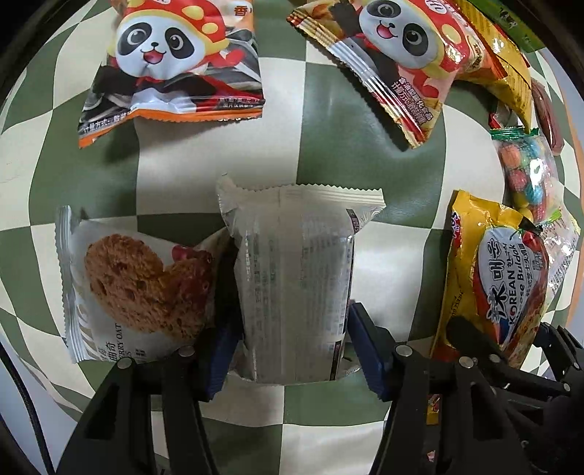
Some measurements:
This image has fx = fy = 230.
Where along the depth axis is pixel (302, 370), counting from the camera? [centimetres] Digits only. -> 9.5
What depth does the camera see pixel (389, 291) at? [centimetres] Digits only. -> 11.9
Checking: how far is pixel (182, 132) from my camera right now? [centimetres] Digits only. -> 8.9
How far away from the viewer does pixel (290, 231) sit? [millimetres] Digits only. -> 81
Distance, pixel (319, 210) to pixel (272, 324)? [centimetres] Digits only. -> 5.0
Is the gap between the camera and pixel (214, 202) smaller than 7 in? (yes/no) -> Yes
